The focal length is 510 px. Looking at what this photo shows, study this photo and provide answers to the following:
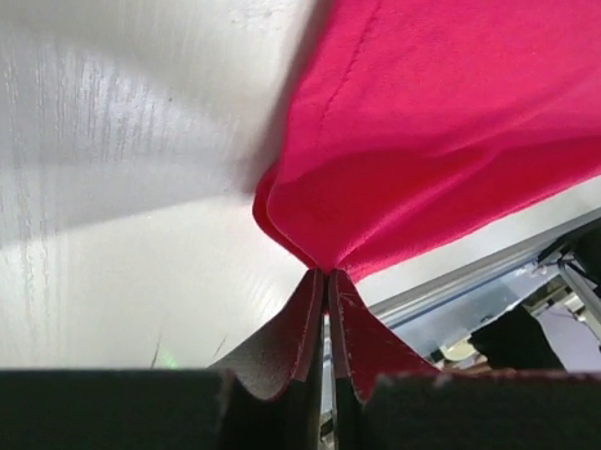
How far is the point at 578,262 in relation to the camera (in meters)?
0.693

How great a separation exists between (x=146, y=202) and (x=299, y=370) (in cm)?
8.6

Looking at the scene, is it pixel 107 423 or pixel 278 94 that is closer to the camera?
pixel 107 423

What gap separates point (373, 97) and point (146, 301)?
11.6cm

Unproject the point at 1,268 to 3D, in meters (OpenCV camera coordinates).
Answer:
(-0.079, 0.011, 0.138)

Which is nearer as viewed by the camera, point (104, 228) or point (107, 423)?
point (107, 423)

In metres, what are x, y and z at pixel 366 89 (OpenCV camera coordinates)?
(0.019, -0.039, 0.145)

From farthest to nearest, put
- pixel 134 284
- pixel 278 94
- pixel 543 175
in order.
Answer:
pixel 543 175 → pixel 134 284 → pixel 278 94

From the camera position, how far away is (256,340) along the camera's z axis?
0.302ft

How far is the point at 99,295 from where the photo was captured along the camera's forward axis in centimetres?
17.6

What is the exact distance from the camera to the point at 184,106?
0.393ft

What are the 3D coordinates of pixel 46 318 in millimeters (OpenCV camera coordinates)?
(-84, 31, 172)

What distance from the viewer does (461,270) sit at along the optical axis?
470 mm

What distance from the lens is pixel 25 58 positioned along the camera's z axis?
9.1 cm

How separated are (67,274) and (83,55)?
0.266 feet

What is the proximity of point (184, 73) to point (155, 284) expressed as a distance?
0.326 feet

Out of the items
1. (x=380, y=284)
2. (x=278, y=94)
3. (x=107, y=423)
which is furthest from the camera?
(x=380, y=284)

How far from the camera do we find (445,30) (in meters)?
0.140

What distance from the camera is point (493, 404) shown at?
0.101 feet

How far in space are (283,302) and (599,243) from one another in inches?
22.40

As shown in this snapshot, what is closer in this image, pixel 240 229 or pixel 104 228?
pixel 104 228

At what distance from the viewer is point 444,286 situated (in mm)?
484
